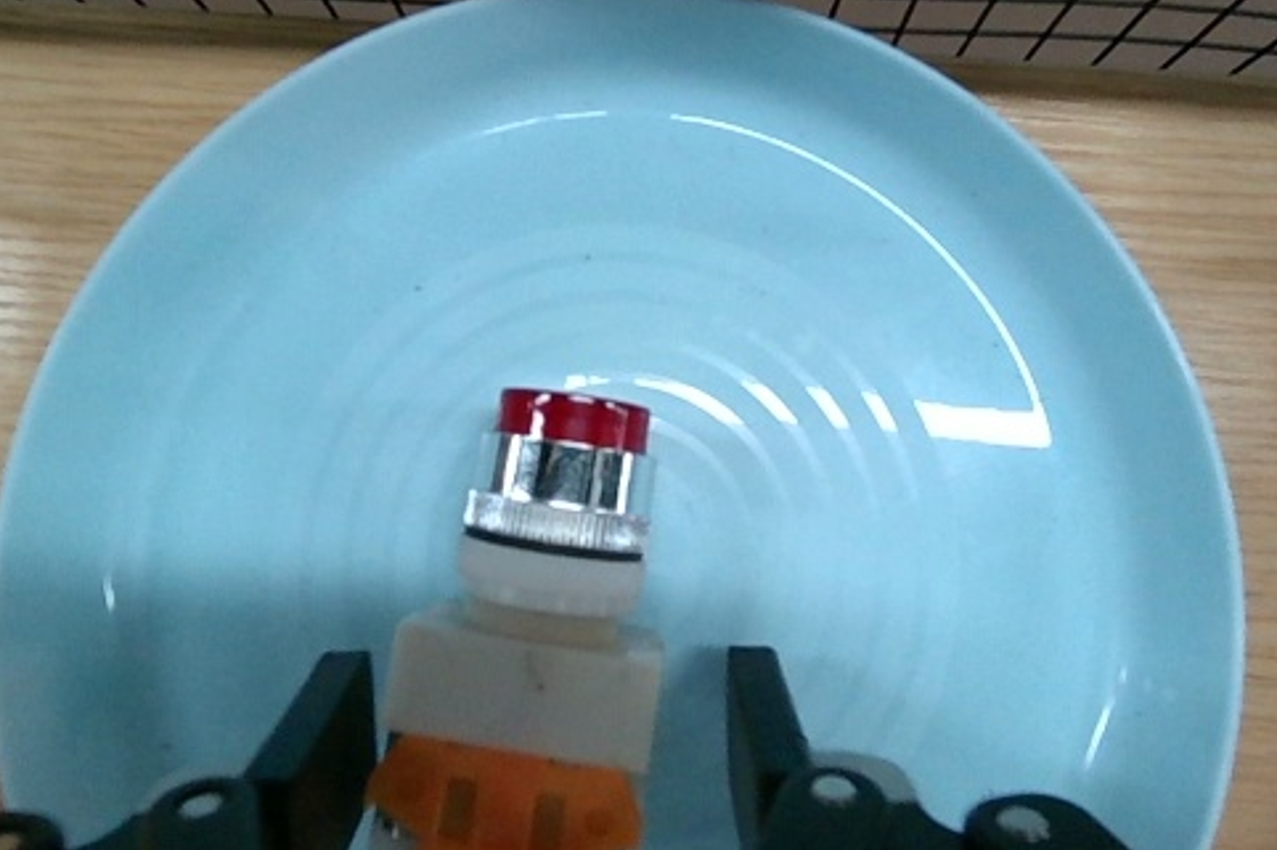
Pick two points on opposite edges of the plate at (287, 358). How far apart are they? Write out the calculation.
Actual size ≈ 18.1 cm
Opposite edges: (47, 357), (1237, 561)
Size in pixels = √((1237 − 47)² + (561 − 357)²) = 1207 px
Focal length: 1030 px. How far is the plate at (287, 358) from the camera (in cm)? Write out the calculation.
Distance = focal length × actual size ÷ size in pixels = 1030 × 18.1 ÷ 1207 = 15.4 cm
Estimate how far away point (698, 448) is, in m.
0.17
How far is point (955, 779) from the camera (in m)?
0.16
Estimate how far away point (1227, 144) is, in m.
0.19
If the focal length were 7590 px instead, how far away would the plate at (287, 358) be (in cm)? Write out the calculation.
Distance = focal length × actual size ÷ size in pixels = 7590 × 18.1 ÷ 1207 = 113.8 cm
